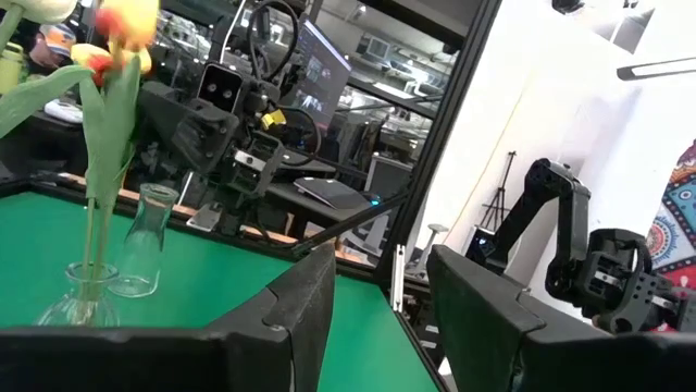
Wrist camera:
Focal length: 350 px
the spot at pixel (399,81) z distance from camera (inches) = 141.8
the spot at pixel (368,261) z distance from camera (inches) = 36.0
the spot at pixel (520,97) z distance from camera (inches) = 124.8
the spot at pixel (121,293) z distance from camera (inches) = 18.0
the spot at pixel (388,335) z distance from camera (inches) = 24.2
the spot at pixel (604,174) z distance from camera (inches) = 115.1
